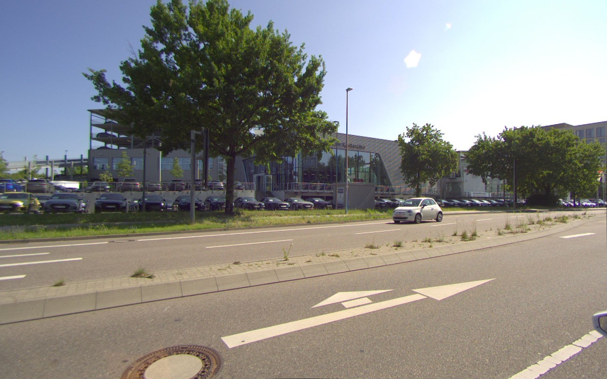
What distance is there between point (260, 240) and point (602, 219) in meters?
20.6

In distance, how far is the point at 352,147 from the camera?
171 feet

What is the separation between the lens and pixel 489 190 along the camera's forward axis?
74454mm

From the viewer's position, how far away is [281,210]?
24.6 m

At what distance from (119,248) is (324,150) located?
619 inches

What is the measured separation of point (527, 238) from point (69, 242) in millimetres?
14984

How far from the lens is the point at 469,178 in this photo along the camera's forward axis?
70.1m

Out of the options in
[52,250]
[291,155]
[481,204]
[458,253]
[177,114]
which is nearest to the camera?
[458,253]

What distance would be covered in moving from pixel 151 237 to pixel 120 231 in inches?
86.3

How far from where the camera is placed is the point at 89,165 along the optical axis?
7871 cm

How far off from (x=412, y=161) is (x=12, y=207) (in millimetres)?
31307

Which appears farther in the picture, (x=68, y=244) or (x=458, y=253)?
(x=68, y=244)

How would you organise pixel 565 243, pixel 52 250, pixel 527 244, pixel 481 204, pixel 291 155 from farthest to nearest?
pixel 481 204 → pixel 291 155 → pixel 565 243 → pixel 527 244 → pixel 52 250

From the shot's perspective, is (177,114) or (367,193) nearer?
(177,114)

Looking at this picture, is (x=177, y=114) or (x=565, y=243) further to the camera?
(x=177, y=114)

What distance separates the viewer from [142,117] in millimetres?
16552

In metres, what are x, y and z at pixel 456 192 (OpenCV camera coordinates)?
(33.57, 0.22, 69.09)

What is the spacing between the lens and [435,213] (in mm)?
19404

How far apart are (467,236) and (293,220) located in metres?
10.2

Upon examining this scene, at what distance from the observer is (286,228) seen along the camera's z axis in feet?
47.2

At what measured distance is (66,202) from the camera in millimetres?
19975

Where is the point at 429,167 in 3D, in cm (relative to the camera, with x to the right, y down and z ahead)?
(1220, -226, 3068)

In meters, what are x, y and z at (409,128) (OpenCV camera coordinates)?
(11.40, -6.73, 34.32)
